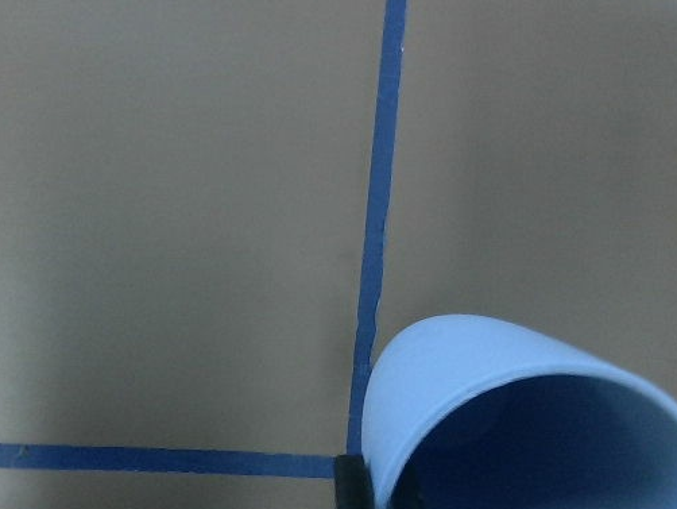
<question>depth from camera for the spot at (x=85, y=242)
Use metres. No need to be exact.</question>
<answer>The camera is 0.25 m from the spot at (x=85, y=242).</answer>
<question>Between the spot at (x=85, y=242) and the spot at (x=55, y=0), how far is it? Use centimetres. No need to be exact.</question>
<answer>Around 10 cm, point to point.</answer>
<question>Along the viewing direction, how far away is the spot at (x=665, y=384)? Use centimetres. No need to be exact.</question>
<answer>It's 28 cm away.</answer>
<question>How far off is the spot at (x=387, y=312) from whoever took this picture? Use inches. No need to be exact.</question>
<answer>I'd say 11 in.</answer>
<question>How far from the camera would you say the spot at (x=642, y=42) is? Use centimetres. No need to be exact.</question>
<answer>The camera is 29 cm from the spot at (x=642, y=42).</answer>
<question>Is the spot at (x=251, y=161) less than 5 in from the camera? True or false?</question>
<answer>false</answer>
